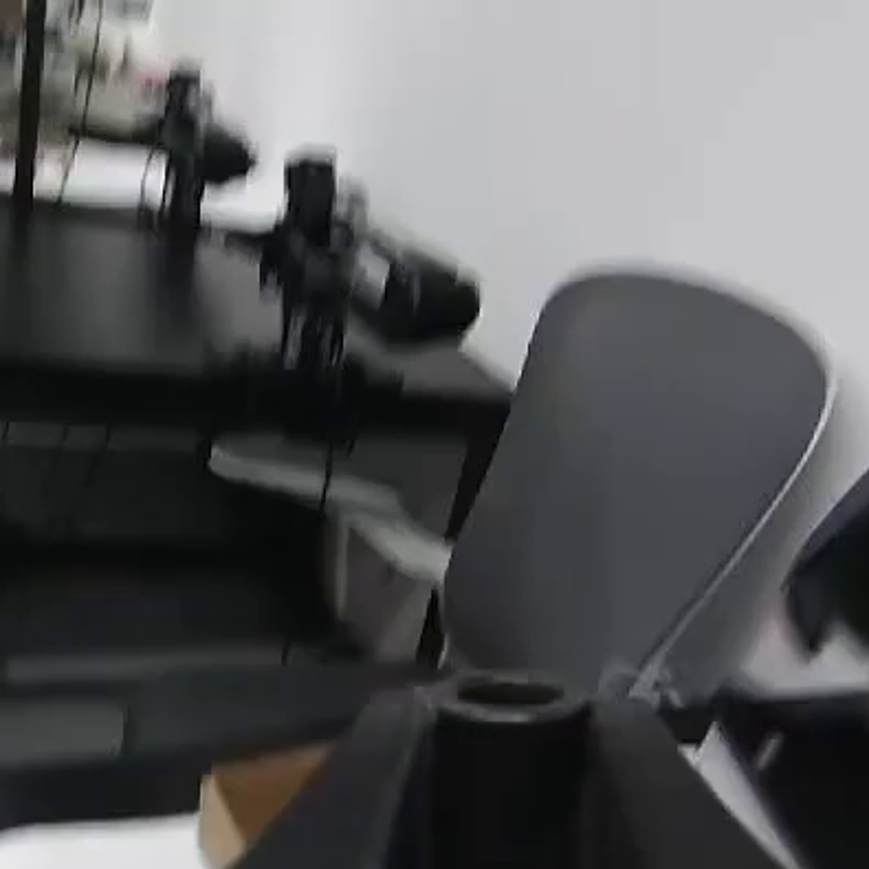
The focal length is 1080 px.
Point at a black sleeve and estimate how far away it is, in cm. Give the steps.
Location: (498, 859)
Edge pixels: (431, 850), (581, 857)
Apparent span = √((581 - 431)² + (857 - 850)²) = 150 px
Real span ≈ 1.5 cm
Distance = focal length · real span / apparent span = 1080 · 1.5 / 150 = 10.8 cm
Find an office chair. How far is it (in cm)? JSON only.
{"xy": [636, 476], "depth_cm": 115.4}
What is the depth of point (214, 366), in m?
1.385
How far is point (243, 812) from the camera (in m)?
0.606
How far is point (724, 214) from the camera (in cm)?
119.6
